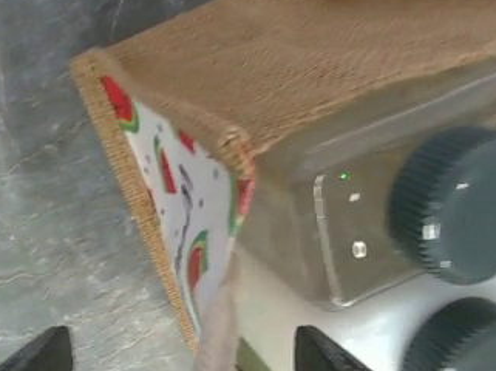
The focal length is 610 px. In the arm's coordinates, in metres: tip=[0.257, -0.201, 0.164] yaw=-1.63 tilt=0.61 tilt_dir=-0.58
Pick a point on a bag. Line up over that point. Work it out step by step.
Bag: pixel (200, 91)
Spot straight below the gripper: (180, 339)
Error right in the picture ≈ 0.024 m
Error up in the picture ≈ 0.055 m
Picture right, in the arm's axes = (cos(yaw), sin(yaw)) = (cos(-1.63), sin(-1.63)) = (-0.059, -0.998)
Picture up, in the arm's axes = (-sin(yaw), cos(yaw)) = (0.998, -0.059)
Move = error right · picture right + error up · picture up = 0.024 · (-0.059, -0.998) + 0.055 · (0.998, -0.059) = (0.053, -0.027) m
Goal = tip + move = (0.257, -0.201) + (0.053, -0.027) = (0.310, -0.228) m
Length of the move = √(0.053² + (-0.027)²) = 0.059 m
Lined up already (within 0.02 m)? 0.059 ≥ 0.02, so no
